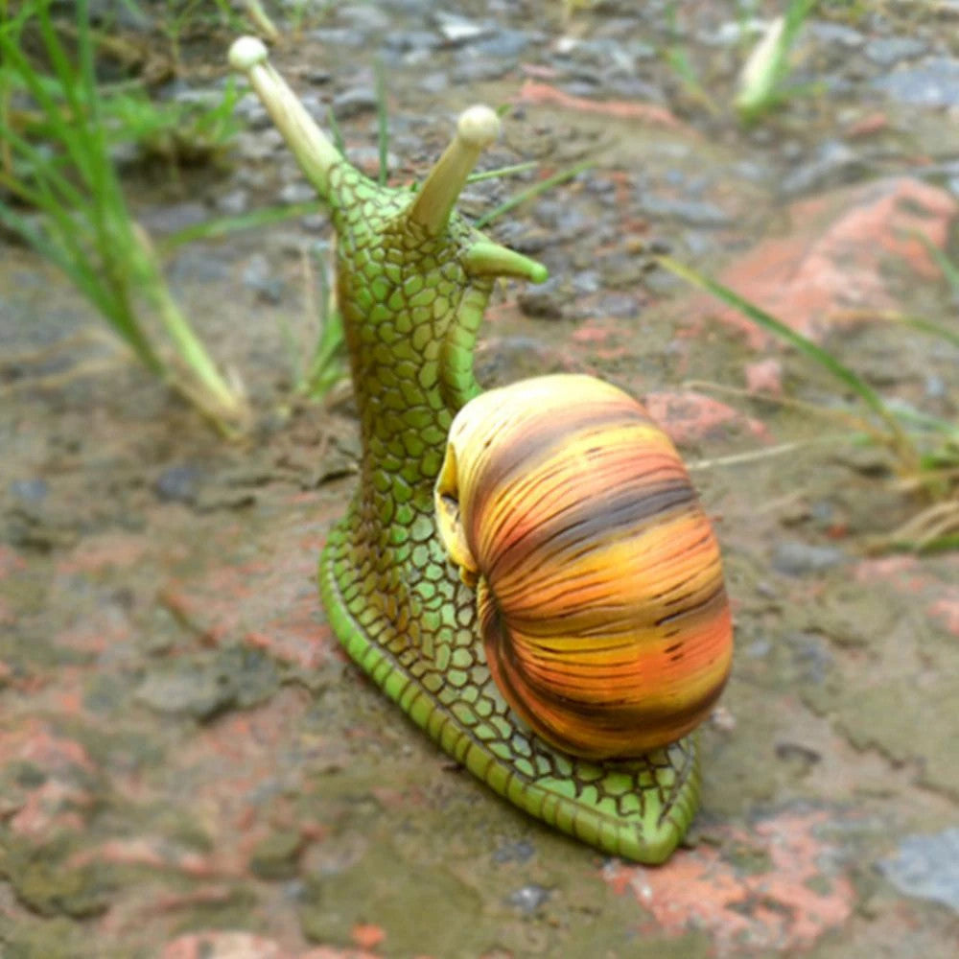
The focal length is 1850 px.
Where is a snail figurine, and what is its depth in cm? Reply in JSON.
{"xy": [506, 526], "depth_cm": 29.7}
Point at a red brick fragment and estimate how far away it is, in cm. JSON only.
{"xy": [596, 106], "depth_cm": 41.8}
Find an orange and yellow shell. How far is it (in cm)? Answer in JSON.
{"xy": [585, 565], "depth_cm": 29.1}
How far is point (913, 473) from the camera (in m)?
0.417
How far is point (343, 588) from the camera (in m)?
0.347
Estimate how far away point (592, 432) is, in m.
0.294
